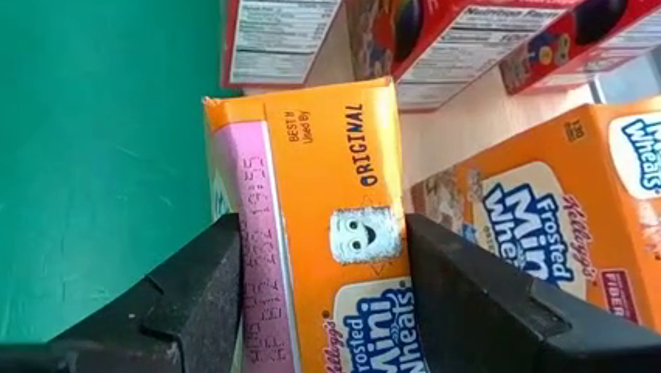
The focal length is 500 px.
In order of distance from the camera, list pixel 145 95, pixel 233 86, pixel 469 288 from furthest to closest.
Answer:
pixel 145 95
pixel 233 86
pixel 469 288

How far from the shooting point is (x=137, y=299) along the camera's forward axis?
0.068m

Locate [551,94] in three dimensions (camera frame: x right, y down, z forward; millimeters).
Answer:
(119, -50, 283)

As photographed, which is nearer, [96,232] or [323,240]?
[323,240]

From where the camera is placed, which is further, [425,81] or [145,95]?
[145,95]

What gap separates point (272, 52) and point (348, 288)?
137 mm

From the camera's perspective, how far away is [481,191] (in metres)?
0.193

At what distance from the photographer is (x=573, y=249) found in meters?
0.150

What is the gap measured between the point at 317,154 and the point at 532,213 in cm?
9.4

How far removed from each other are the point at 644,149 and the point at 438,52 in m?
0.076

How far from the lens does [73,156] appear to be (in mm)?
261

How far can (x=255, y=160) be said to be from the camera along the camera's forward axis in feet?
0.326

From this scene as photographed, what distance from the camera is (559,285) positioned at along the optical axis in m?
0.157

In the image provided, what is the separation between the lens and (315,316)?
0.095 meters

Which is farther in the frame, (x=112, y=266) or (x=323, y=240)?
(x=112, y=266)

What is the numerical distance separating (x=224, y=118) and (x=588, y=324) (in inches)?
2.78

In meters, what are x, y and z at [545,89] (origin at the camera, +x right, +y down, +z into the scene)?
(0.110, -0.050, 0.267)

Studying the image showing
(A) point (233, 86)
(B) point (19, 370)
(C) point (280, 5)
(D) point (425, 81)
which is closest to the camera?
(B) point (19, 370)

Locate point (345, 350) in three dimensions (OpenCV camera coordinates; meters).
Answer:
(0.002, 0.030, 0.095)

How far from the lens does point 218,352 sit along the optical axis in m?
0.080

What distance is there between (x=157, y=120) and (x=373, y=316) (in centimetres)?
21.6

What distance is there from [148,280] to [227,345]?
0.067 feet

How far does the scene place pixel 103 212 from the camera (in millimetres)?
258
